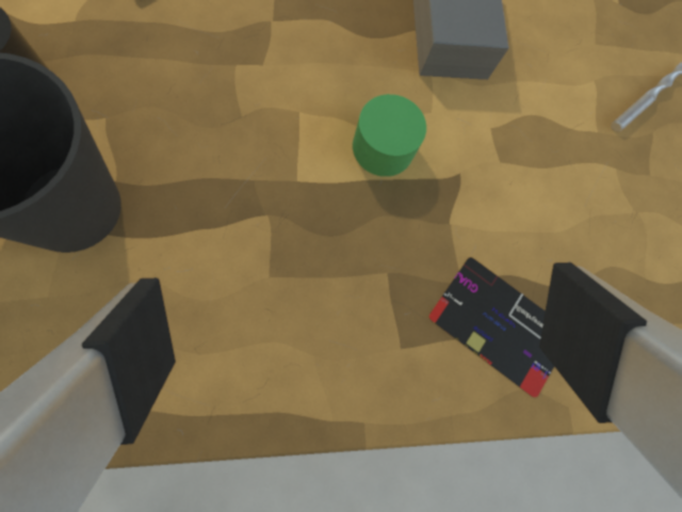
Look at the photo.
Could you figure out which of the surface at (76, 194) and the cup at (38, 157) is farther away? Answer in a sentence.

Comparing how far the surface at (76, 194) and the cup at (38, 157) are from the camera, the farther is the cup at (38, 157).

Based on this photo, what's the distance between the card at (496, 324) and the cap at (388, 134)? Answer in a sentence.

The actual distance between the card at (496, 324) and the cap at (388, 134) is close to 0.144m.

What distance separates the box at (459, 37) from the camera? Answer in a sentence.

The camera is separated from the box at (459, 37) by 0.311m.

